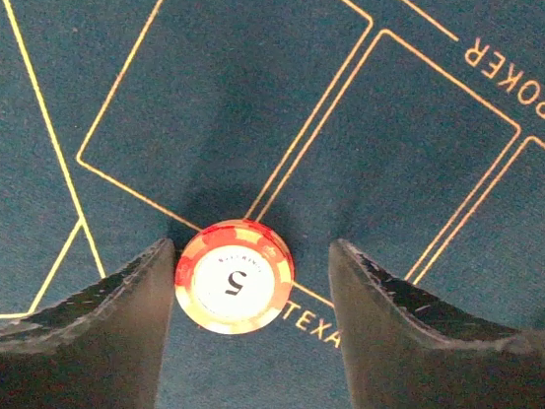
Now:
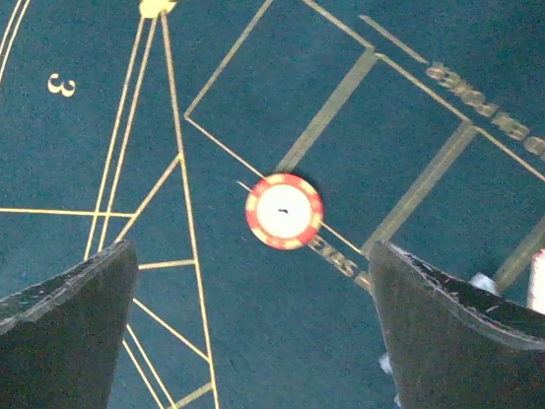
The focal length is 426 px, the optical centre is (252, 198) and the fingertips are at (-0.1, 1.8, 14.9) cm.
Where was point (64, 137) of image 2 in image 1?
out of view
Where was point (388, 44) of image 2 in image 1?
[399, 14]
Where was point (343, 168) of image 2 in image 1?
[334, 213]
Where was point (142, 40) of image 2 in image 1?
out of view
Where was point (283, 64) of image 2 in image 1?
[230, 59]
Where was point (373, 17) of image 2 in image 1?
out of view
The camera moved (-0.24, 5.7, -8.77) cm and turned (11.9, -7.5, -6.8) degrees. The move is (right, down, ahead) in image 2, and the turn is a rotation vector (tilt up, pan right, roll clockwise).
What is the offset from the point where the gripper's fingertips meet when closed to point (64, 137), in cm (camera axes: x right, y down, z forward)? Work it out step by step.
Same point in image 1: out of view, so can't triangulate
Estimated depth ~ 24.5 cm
Right of the camera = (x - centre x) * depth / focal length = (64 - 252) * 24.5 / 426 = -10.8 cm
Down from the camera = (y - centre y) * depth / focal length = (137 - 198) * 24.5 / 426 = -3.5 cm
Offset = (right, down, depth) - fingertips = (-10.8, -3.5, 24.5) - (-0.1, 1.8, 14.9) = (-10.7, -5.3, 9.6) cm
Is that point where the fingertips would close? no
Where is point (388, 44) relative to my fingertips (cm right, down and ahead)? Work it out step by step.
Same point in image 1: (399, 14)
Lens distortion: small
With the camera's turn undone = (399, 14) rotated by (-11.9, 7.5, 6.8) degrees = (469, 126)
Disparity in y = 126 - 44 = 82 px
Pixels from centre = 126 - 198 = -72 px
Depth = (focal length * move down - pixels from centre * move ahead) / disparity = (426 * 5.7 - (-72) * (-8.77)) / 82 = (2428.2 - 631.44) / 82 = 1796.76 / 82 = 21.9 cm
Right of the camera = (x - centre x) * depth / focal length = (388 - 252) * 21.9 / 426 = 7.0 cm
Down from the camera = (y - centre y) * depth / focal length = (44 - 198) * 21.9 / 426 = -7.9 cm
Offset = (right, down, depth) - fingertips = (7.0, -7.9, 21.9) - (-0.1, 1.8, 14.9) = (7.1, -9.7, 7.0) cm
Is that point where the fingertips would close? no
